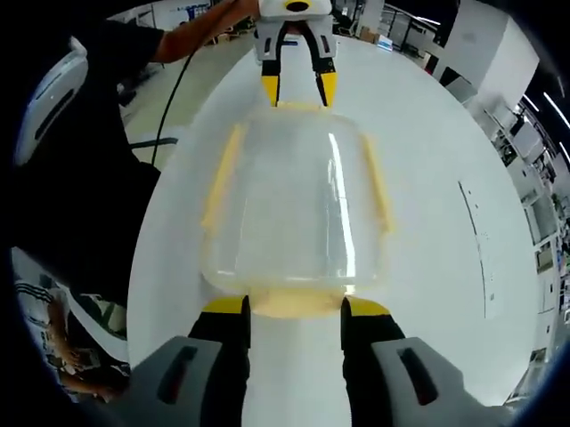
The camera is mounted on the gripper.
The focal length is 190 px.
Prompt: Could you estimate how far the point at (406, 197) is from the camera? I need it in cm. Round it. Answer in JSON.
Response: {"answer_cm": 25}

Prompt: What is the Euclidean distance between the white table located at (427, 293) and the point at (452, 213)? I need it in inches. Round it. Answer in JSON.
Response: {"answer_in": 7}

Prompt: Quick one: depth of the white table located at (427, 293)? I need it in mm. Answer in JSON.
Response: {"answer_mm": 191}

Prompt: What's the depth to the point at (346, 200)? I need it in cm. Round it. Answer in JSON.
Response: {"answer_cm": 25}

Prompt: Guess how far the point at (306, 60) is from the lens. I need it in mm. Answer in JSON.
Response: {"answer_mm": 492}

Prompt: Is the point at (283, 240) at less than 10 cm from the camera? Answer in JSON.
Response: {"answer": false}

